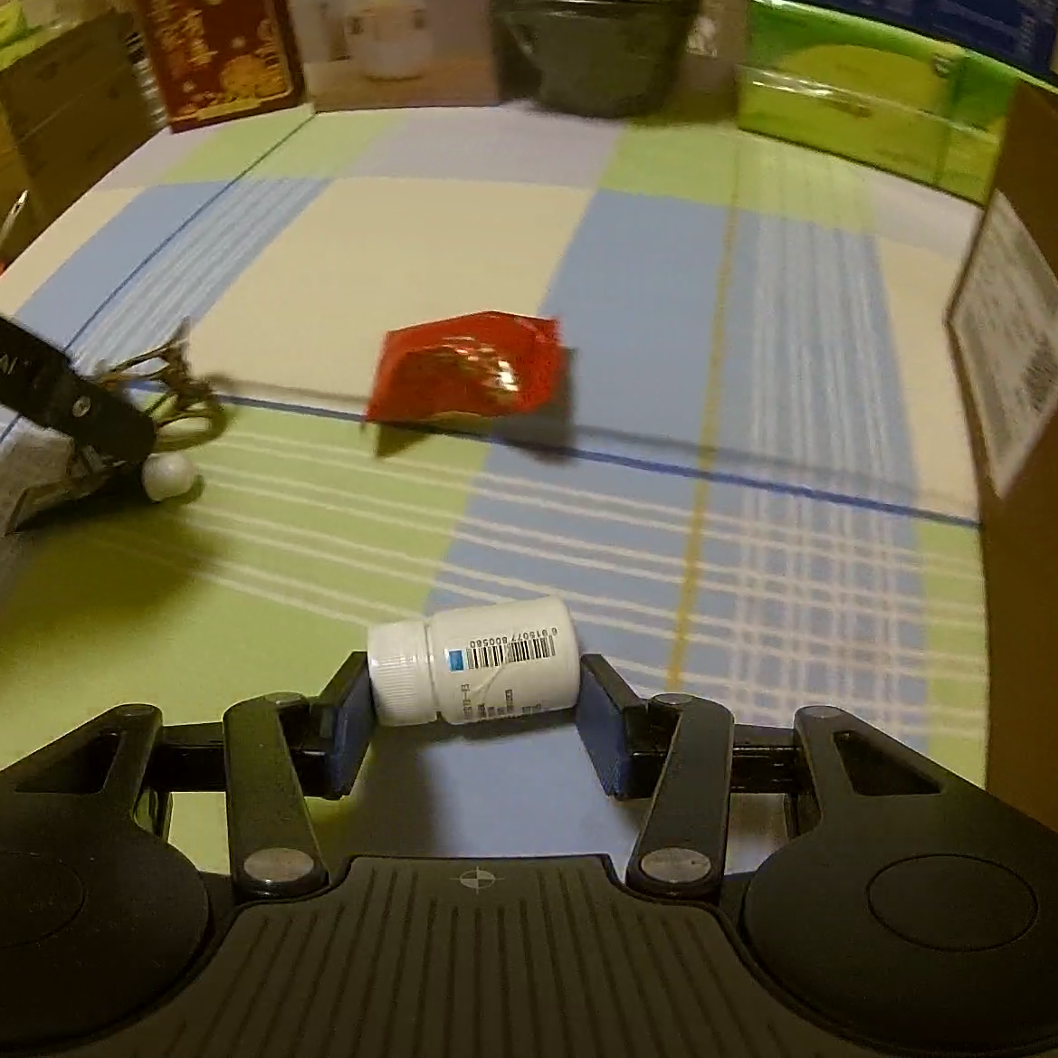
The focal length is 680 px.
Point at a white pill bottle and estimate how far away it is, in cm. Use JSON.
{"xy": [478, 669], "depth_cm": 13.0}
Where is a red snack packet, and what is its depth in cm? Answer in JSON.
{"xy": [468, 370], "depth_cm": 20.5}
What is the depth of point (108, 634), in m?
0.187
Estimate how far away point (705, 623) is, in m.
0.173
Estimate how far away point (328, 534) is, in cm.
20.3
